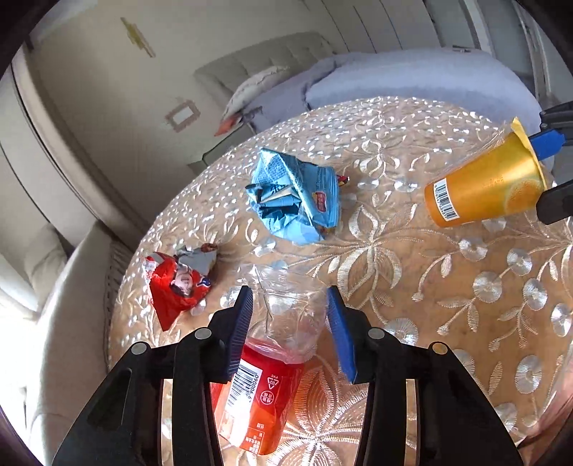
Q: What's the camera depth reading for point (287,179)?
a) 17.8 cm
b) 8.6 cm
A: a
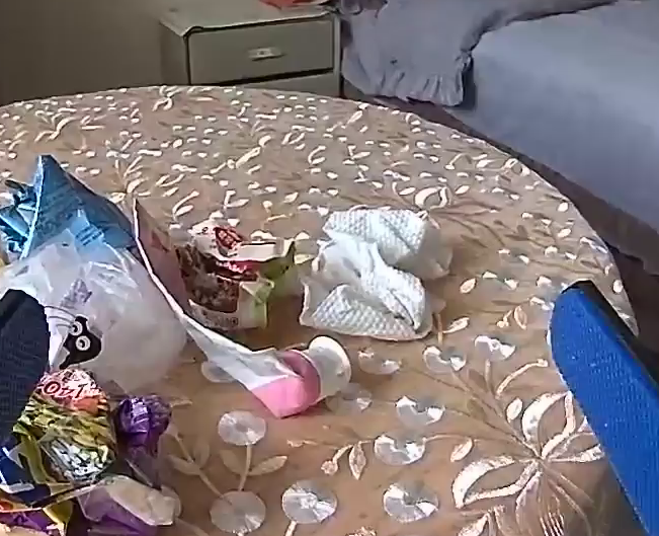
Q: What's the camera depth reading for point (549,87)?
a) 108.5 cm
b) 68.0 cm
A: a
